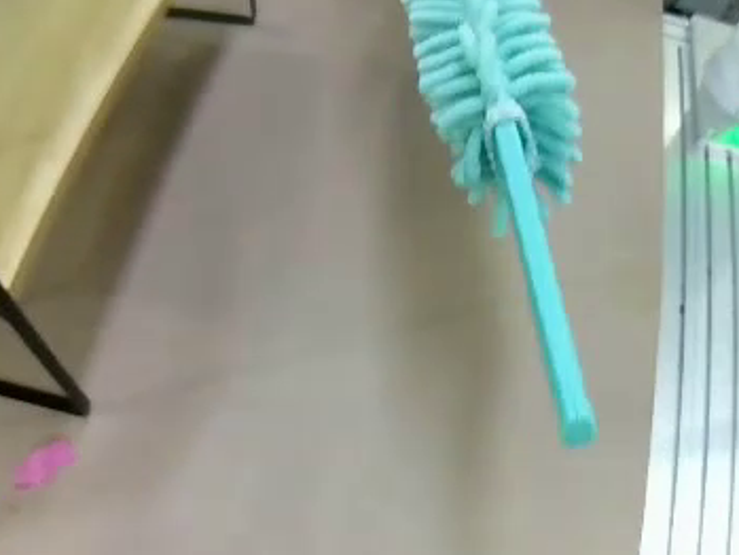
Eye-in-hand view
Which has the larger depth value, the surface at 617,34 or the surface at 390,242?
surface at 617,34

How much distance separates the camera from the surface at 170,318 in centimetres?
55.0

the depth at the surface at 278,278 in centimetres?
57.0

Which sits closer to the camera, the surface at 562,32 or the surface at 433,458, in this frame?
surface at 433,458

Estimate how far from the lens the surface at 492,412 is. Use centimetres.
52.3

